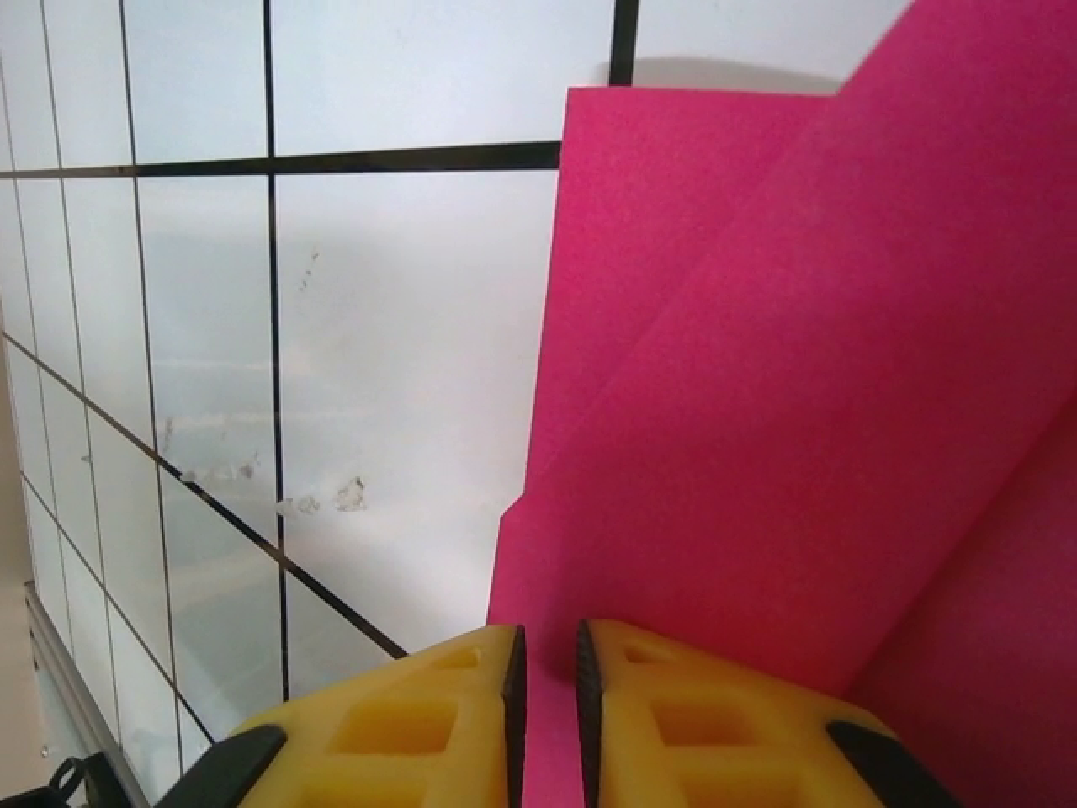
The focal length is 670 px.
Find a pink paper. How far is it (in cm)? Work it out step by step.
Position in the image: (838, 388)
Endpoints: (670, 302), (966, 529)
Size in pixels = √((966 − 670)² + (529 − 302)²) = 373 px
Real size ≈ 3.6 cm
Distance = focal length × real size / size in pixels = 670 × 3.6 / 373 = 6.5 cm
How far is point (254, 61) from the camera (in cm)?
15.2
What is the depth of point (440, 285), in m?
0.116
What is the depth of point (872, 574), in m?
0.065
